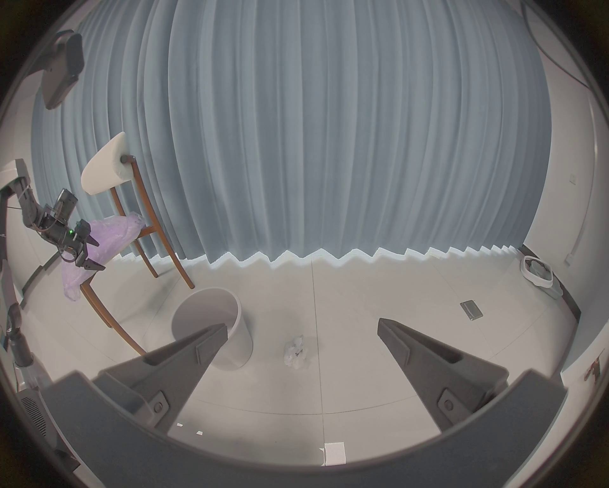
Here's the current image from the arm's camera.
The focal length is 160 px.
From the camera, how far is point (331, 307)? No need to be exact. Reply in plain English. 0.70 metres, roughly.
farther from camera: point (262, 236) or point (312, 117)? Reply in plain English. I think point (262, 236).
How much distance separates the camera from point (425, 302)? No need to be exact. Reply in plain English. Approximately 0.66 metres.
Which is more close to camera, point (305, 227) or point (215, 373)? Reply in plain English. That would be point (215, 373).
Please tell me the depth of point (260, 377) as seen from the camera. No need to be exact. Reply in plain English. Depth: 0.45 metres.
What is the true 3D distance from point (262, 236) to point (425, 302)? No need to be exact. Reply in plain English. Roughly 0.92 metres in a straight line.
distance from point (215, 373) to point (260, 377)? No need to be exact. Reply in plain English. They're about 0.17 metres apart.
